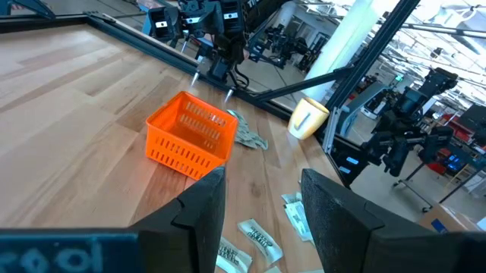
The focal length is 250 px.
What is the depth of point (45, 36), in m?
0.468
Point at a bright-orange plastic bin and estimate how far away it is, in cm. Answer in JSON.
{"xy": [191, 133], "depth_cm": 44.0}
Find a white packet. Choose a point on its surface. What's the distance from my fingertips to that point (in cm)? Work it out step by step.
Where the fingertips would meet: pixel (267, 182), depth ≈ 11.0 cm
White packet: pixel (248, 227), depth ≈ 31.7 cm
Ahead = object depth - fingertip depth = 31.7 - 11.0 = 20.7 cm
Right of the fingertips ≈ -0.5 cm
Down from the fingertips ≈ 9.4 cm
Total distance = sqrt(ahead^2 + right^2 + down^2) = sqrt(20.7^2 + (-0.5)^2 + 9.4^2) = 22.7 cm
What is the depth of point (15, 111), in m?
0.288
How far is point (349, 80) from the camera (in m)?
0.734
